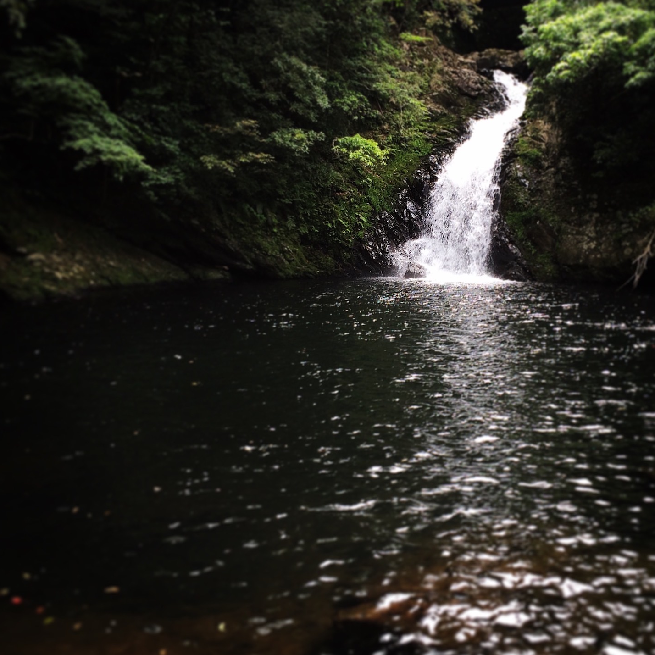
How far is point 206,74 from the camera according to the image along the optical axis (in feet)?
59.0

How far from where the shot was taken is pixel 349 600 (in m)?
4.27

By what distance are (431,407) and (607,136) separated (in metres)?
14.9

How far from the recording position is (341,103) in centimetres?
2122

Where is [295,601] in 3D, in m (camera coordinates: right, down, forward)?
(-0.25, 2.13, 4.27)

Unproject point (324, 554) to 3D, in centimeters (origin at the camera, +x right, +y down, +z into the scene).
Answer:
(-2, 199, 481)

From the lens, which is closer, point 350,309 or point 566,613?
point 566,613

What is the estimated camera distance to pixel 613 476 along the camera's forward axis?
5983mm

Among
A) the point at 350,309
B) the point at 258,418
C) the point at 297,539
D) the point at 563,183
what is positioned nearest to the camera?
the point at 297,539

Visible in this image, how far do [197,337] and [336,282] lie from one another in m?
9.11

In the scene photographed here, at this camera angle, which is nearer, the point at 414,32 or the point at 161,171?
the point at 161,171

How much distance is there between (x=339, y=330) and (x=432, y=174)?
45.6 feet

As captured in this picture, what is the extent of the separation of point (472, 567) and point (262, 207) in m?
17.3

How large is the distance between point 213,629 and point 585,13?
18.2 metres

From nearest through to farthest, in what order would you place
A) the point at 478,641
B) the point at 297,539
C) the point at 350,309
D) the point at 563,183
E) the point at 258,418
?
1. the point at 478,641
2. the point at 297,539
3. the point at 258,418
4. the point at 350,309
5. the point at 563,183

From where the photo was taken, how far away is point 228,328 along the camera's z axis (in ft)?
41.4

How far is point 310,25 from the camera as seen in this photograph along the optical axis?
64.6 ft

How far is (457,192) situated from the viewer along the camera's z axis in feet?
75.8

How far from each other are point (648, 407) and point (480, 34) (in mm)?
33095

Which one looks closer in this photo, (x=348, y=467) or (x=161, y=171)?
(x=348, y=467)

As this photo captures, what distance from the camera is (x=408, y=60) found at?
2726cm

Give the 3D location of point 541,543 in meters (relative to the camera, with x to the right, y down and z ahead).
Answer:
(1.91, 1.93, 4.88)

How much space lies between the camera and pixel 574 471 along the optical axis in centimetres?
611
